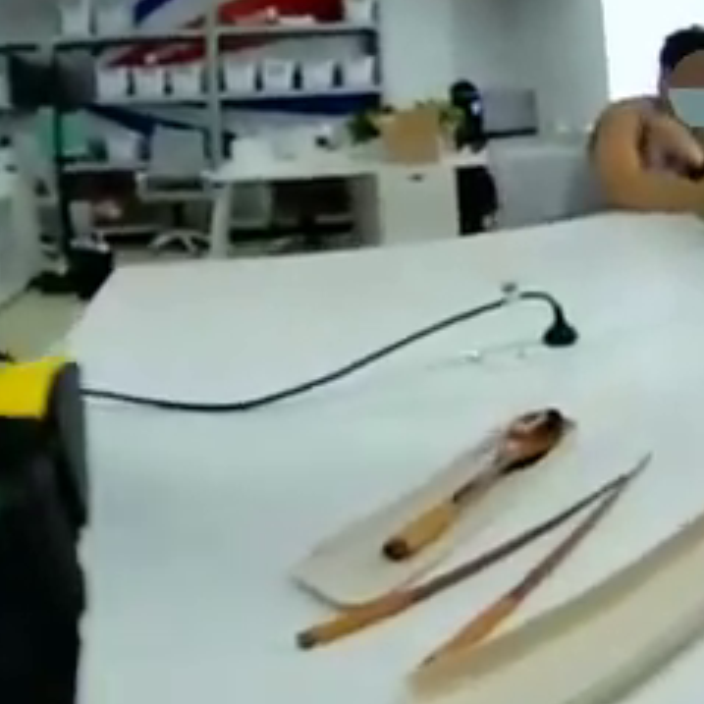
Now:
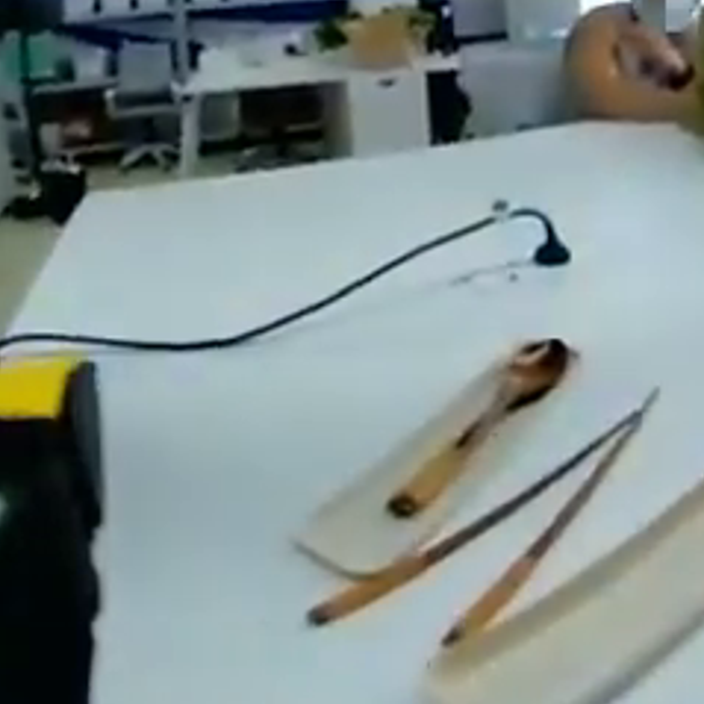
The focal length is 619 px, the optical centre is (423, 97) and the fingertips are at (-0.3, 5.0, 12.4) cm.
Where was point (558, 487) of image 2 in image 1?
[545, 538]
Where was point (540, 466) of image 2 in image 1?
[530, 520]
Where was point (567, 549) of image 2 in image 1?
[548, 590]
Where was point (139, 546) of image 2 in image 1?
[140, 571]
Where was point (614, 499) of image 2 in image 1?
[598, 548]
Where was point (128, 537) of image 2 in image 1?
[126, 558]
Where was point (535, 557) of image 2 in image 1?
[518, 596]
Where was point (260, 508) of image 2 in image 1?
[258, 548]
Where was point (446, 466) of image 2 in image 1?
[440, 518]
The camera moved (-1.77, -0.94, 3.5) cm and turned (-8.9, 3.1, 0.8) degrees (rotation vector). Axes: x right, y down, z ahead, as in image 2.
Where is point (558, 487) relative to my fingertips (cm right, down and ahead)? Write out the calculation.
Match in image 1: (545, 538)
Lens distortion: too large to triangulate
Estimated depth ≈ 27.8 cm
Right of the camera ≈ 7.2 cm
Down from the camera ≈ 20.9 cm
From the fingertips = (right, down, depth) - fingertips = (7.2, 20.9, 27.8) - (-0.3, 5.0, 12.4) = (7.5, 15.9, 15.4) cm
Would the fingertips close on that exact spot? no
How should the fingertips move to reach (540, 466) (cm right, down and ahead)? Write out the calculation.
Match in image 1: (530, 520)
Lens distortion: too large to triangulate
Estimated depth ≈ 29.8 cm
Right of the camera ≈ 6.6 cm
Down from the camera ≈ 20.7 cm
From the fingertips = (right, down, depth) - fingertips = (6.6, 20.7, 29.8) - (-0.3, 5.0, 12.4) = (6.9, 15.7, 17.4) cm
Would the fingertips close on that exact spot? no
